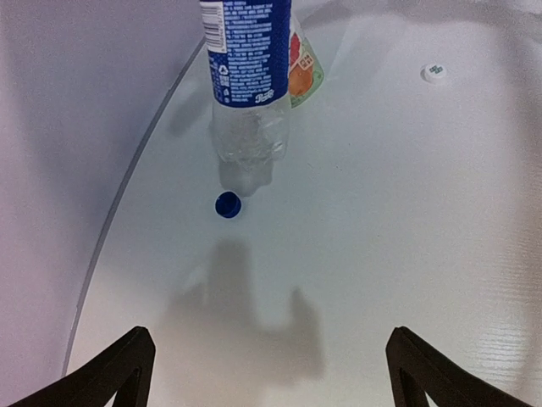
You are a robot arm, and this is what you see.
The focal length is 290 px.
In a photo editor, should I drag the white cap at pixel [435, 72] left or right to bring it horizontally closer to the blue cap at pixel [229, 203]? Left.
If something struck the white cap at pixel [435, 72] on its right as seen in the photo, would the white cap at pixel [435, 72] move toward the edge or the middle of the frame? The middle.
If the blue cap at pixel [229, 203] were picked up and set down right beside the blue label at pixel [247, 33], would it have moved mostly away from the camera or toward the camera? Toward the camera.
